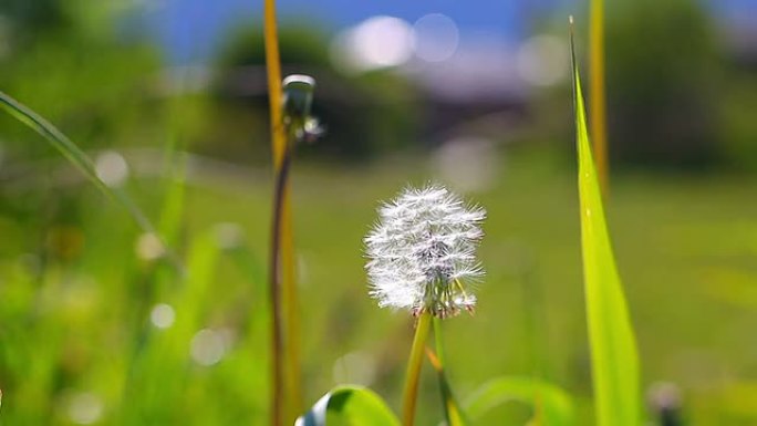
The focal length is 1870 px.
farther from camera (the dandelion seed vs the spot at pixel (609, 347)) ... the spot at pixel (609, 347)
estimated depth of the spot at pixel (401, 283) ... 55.5 cm
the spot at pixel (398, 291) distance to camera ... 55.4 cm
